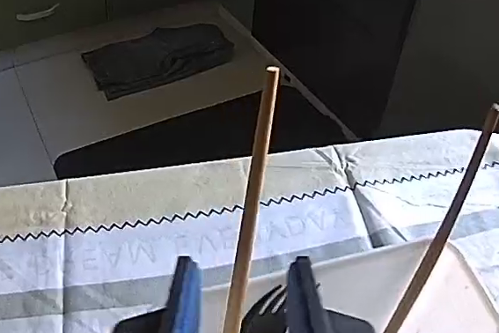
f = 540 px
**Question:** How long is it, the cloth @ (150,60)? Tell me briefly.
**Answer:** It measures roughly 47 cm.

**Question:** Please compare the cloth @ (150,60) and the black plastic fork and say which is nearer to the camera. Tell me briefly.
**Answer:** That would be the black plastic fork.

